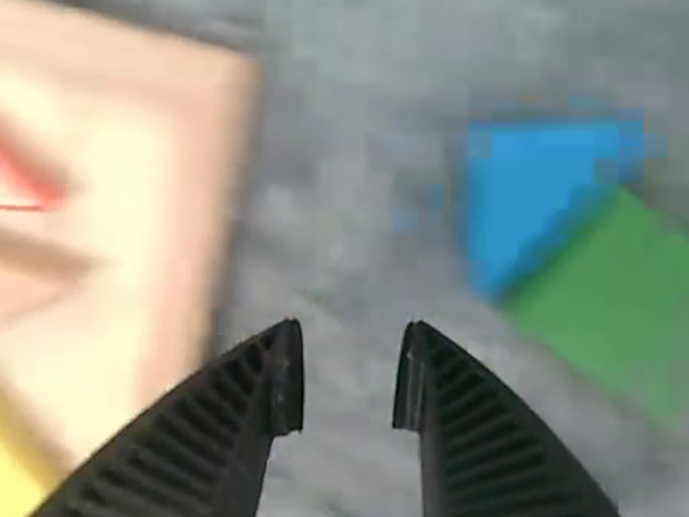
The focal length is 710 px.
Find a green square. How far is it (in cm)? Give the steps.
Position in the image: (633, 304)
Opposite edges: (583, 372), (685, 235)
Apparent size = sqrt((685 - 583)^2 + (372 - 235)^2) = 171 px
Real size: about 3.6 cm
Depth = focal length * real size / apparent size = 710 * 3.6 / 171 = 14.9 cm
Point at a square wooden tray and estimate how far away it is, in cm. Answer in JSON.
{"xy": [142, 112], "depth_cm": 14.0}
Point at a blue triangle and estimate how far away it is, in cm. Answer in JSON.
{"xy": [539, 178], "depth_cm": 14.0}
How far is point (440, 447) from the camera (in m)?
0.10
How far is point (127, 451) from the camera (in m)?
0.09
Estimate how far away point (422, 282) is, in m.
0.15
